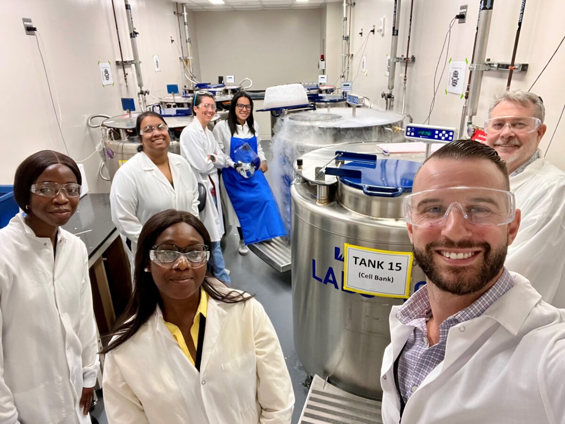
### How long is the woman wearing clear safety glasses at 207,172, as best you can tell in centimeters? Digits only.
164

### What is the depth value of the woman wearing clear safety glasses at 207,172 in centimeters? Digits only.
396

### Let me check the distance from the woman wearing clear safety glasses at 207,172 to the smaller cryogenic tank at 322,260. (Unit: centimeters) Digits only.
180

### how far away is the woman wearing blue apron at 246,176 from the tank lid at 381,176
(Unit: centimeters) Digits only.
196

### Determine whether the woman wearing blue apron at 246,176 is narrower than 30 cm.
Nope.

### What is the maximum extent of the smaller cryogenic tank at 322,260 in centimeters? Digits only.
133

